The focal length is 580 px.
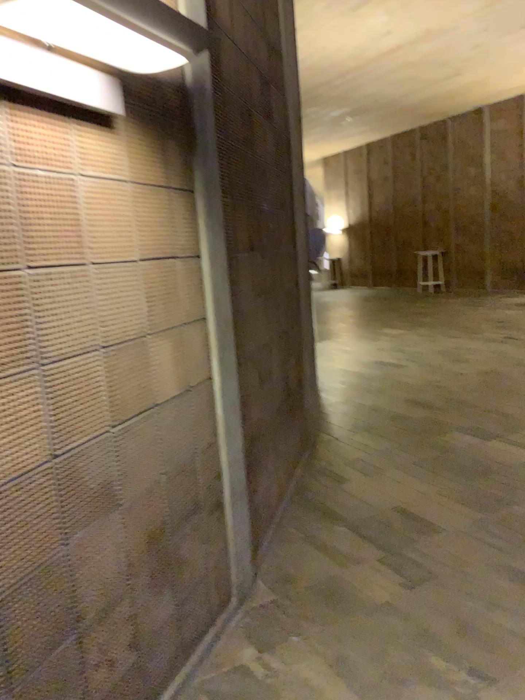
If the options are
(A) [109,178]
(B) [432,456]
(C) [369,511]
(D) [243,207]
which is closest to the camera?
(A) [109,178]

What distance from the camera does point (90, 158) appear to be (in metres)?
1.72

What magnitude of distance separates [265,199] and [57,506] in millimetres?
2373

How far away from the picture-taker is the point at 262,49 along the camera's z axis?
3.57 metres

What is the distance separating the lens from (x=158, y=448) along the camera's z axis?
207 cm

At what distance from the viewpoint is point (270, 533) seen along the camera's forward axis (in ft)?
10.4

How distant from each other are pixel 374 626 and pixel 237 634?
1.83 ft

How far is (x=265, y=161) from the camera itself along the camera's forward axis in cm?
351

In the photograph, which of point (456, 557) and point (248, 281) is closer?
point (456, 557)

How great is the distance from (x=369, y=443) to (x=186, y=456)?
2.48 meters

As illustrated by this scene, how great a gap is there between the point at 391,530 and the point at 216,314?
156 cm

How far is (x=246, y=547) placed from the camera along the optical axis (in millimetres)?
2816

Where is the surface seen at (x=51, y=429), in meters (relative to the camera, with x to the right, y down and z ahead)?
(-0.56, 0.23, 1.55)

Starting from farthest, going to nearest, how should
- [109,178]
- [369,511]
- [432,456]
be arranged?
[432,456] > [369,511] > [109,178]

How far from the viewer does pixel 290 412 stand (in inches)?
165

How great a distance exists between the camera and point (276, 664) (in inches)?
86.7

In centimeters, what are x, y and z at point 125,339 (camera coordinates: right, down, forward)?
(-44, -1, 188)

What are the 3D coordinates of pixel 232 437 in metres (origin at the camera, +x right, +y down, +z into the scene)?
(-0.13, 0.43, 2.65)

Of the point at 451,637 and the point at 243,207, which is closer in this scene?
the point at 451,637

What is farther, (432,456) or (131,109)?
(432,456)

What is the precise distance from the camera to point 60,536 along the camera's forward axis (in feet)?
5.20

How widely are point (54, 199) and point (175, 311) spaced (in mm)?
726

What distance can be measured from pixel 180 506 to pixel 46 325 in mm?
999
